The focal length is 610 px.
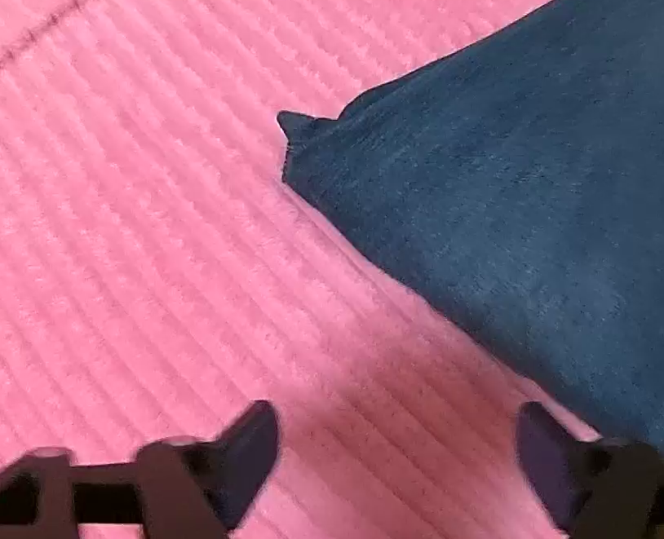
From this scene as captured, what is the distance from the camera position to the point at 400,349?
310 mm

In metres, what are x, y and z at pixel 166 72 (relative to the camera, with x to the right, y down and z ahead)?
(-0.101, -0.116, 0.342)

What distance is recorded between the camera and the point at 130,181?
0.32 m

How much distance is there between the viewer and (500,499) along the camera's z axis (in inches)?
11.53

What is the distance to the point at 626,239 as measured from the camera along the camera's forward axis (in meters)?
0.34

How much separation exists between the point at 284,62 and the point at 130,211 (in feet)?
0.41

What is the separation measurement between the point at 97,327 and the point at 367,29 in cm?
23.6

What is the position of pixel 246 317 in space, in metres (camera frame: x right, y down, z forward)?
(-0.043, 0.024, 0.309)

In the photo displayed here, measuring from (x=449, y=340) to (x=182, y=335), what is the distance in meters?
0.14

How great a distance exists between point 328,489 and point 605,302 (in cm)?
18.6

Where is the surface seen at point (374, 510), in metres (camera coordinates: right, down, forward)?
(0.019, 0.119, 0.288)

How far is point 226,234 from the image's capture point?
319 mm

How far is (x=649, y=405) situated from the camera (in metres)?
0.31

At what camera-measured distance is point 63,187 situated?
0.32 m

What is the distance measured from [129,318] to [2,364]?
0.08 metres

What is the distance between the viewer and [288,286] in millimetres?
315

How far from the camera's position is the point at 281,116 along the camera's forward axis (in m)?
0.33

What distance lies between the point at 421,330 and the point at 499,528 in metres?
0.11
